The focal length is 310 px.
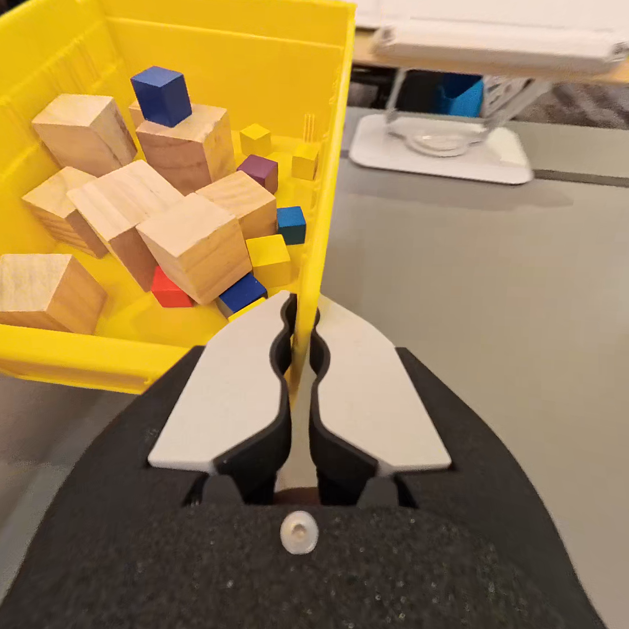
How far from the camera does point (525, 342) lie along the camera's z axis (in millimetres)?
245

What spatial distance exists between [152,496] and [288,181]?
0.265 meters

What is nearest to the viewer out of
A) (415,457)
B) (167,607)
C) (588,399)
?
(167,607)

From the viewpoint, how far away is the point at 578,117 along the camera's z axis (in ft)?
7.379

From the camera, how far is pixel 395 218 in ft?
1.113

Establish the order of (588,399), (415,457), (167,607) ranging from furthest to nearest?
1. (588,399)
2. (415,457)
3. (167,607)

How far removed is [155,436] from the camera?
66mm

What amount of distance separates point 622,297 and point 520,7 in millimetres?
264

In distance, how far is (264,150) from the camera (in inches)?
10.91

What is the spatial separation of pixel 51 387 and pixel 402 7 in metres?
0.426

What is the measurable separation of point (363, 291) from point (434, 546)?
0.233m

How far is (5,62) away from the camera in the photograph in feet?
0.592

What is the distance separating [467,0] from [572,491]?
389 mm

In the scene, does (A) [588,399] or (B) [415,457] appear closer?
(B) [415,457]

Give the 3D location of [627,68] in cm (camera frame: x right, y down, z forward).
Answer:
(27.4, -21.6, 28.7)

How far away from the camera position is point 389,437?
0.227ft

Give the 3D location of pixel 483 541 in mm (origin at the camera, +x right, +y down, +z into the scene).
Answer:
(28, 38, 52)

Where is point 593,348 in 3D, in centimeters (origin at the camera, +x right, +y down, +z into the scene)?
(21.1, 2.6, 24.4)

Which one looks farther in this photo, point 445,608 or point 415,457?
point 415,457

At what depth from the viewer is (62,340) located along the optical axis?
0.127 metres

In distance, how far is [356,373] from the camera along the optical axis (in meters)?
0.086

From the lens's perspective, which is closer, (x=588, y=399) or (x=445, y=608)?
(x=445, y=608)

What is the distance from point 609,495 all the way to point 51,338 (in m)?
0.301
